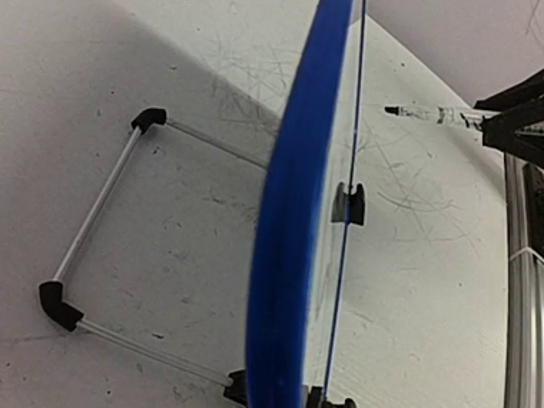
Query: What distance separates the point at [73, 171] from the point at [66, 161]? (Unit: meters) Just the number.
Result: 0.008
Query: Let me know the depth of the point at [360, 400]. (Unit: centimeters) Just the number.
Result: 27.6
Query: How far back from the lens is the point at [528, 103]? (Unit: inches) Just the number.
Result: 8.9
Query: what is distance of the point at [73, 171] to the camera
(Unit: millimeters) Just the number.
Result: 261
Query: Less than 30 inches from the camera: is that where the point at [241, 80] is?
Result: Yes
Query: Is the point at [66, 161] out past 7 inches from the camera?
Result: Yes
